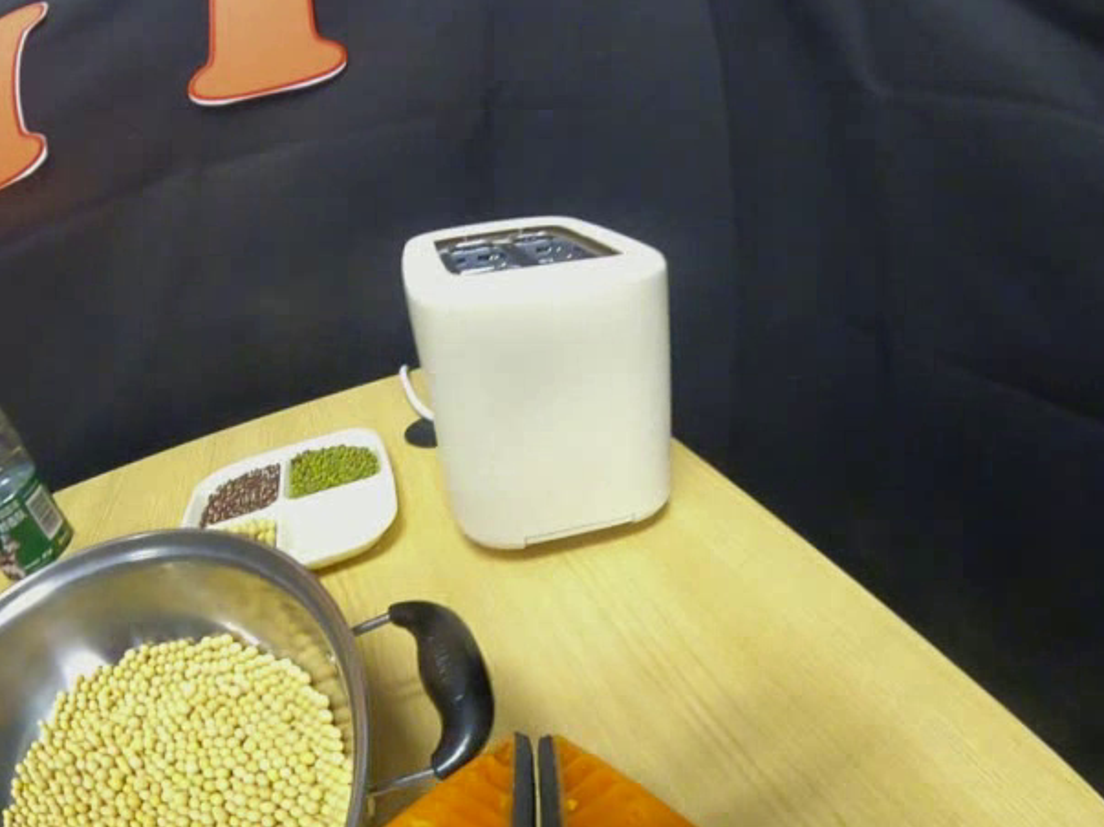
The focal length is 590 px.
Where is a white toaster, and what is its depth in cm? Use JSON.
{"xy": [535, 289], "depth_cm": 22.3}
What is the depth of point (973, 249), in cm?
40.6
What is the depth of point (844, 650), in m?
0.215
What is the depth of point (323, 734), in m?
0.195
